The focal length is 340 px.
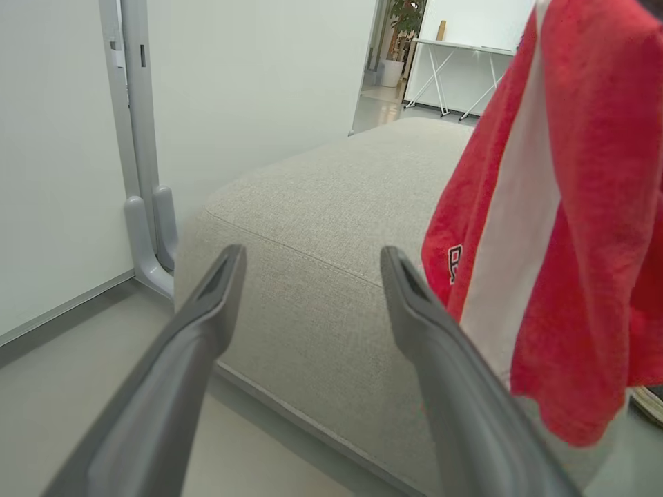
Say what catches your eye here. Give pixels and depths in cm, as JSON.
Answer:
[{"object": "grey frame post", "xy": [143, 172], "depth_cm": 61.1}, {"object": "seat", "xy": [330, 208], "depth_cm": 42.4}, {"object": "hanging clothing", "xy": [587, 208], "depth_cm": 12.7}]

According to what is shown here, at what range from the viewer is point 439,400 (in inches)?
2.78

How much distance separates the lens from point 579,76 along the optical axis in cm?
11.9

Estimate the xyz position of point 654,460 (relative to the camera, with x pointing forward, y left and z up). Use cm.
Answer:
(61.1, -57.1, -37.6)

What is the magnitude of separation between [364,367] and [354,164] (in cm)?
33.4

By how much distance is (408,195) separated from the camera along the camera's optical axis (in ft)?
1.574

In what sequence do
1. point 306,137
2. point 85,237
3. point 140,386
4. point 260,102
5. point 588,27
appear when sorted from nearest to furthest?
point 140,386 < point 588,27 < point 85,237 < point 260,102 < point 306,137

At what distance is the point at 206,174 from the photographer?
76.2 centimetres

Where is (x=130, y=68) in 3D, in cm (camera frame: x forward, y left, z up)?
(51.9, 33.3, 30.1)

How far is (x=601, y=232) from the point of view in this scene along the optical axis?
12.6 centimetres

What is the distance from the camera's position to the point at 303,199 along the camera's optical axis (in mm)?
435

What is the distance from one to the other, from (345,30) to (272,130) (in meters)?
0.457

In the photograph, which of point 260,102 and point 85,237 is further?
point 260,102

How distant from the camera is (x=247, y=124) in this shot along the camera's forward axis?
0.820m

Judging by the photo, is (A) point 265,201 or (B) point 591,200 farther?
(A) point 265,201

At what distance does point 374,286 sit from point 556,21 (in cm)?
25.9

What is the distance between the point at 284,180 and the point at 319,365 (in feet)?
0.830

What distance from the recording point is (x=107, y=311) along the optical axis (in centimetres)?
65.4
